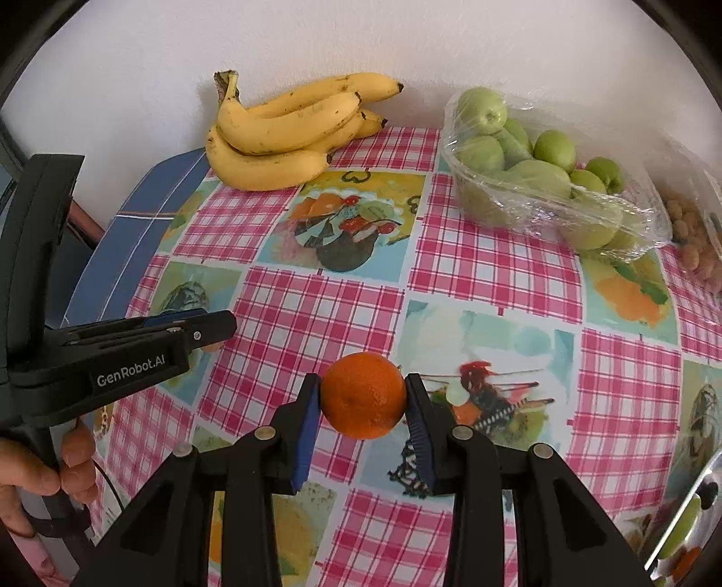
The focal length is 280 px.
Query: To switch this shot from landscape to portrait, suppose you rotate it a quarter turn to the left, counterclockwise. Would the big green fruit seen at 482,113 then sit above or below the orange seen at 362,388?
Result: above
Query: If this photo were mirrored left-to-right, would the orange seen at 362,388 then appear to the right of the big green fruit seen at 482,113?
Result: yes
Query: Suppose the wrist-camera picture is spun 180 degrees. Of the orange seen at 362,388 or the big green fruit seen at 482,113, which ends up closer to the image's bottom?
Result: the big green fruit
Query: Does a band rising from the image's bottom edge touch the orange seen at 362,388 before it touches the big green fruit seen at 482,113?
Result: yes
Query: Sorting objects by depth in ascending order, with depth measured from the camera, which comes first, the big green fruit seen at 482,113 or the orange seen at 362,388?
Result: the orange
